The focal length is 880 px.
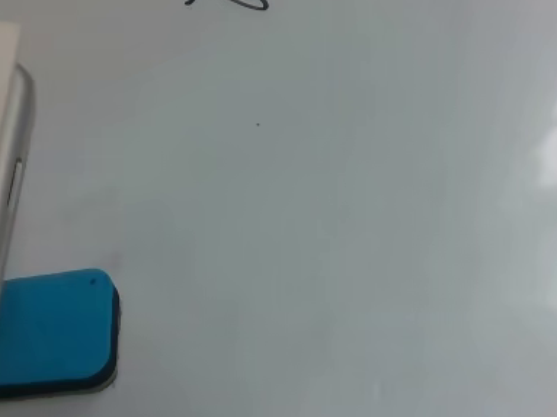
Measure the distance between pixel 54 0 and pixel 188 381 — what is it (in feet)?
0.793

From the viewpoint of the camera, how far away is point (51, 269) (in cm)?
39.4

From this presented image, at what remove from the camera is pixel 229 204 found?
0.412m

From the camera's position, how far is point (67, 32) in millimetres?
478

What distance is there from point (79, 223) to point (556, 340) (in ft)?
0.708

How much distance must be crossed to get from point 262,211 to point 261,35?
115mm

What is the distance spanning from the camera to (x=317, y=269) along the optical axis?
0.390 meters

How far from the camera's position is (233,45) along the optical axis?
471mm

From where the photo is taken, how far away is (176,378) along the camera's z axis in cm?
36.1

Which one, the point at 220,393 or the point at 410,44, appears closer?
the point at 220,393

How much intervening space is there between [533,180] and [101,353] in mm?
212

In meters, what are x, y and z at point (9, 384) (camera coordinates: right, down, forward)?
(-0.104, 0.068, 0.350)

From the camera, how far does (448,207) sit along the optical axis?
1.341ft

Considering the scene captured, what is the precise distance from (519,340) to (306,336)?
89 millimetres

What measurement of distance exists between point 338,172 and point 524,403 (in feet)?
0.450

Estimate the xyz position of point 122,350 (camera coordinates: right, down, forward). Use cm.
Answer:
(-6.4, 5.9, 36.9)

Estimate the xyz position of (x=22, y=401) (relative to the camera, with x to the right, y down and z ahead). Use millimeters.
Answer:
(-101, 76, 358)

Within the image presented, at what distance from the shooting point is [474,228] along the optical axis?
401 millimetres

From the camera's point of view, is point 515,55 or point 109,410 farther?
point 515,55

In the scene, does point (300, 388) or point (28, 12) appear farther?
point (28, 12)

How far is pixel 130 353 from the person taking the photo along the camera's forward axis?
36.8cm
